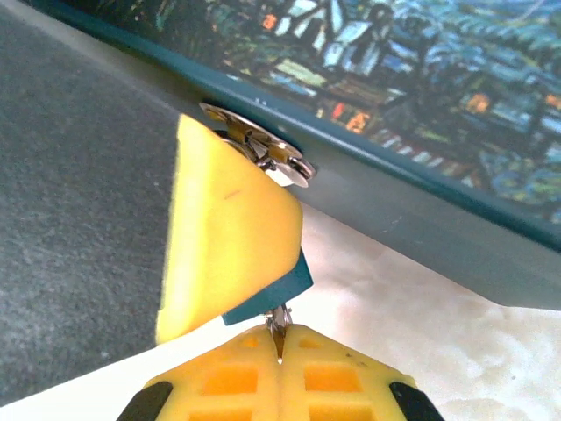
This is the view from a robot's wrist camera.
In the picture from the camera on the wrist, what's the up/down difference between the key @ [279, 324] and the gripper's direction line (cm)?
up: 0.8 centimeters
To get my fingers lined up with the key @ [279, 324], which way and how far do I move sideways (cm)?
left: 0.1 centimeters
